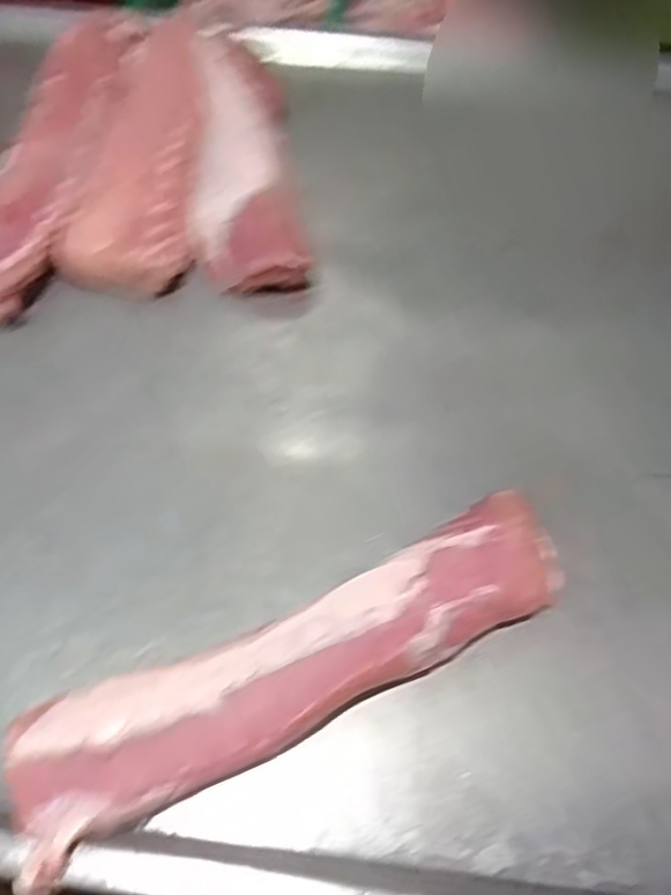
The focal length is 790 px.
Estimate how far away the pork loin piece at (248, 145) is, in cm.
97.8
